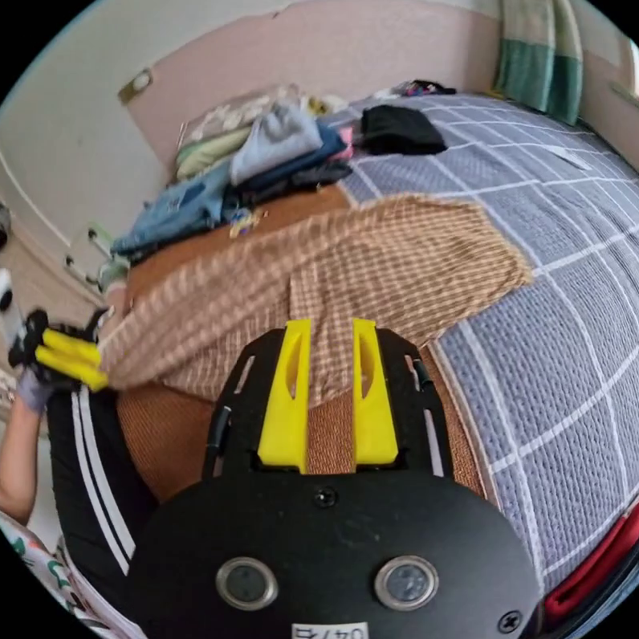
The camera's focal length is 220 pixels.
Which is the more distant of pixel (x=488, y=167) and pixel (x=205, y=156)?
pixel (x=205, y=156)

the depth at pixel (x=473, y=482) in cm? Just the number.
15.3

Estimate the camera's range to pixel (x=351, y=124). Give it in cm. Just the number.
55.6

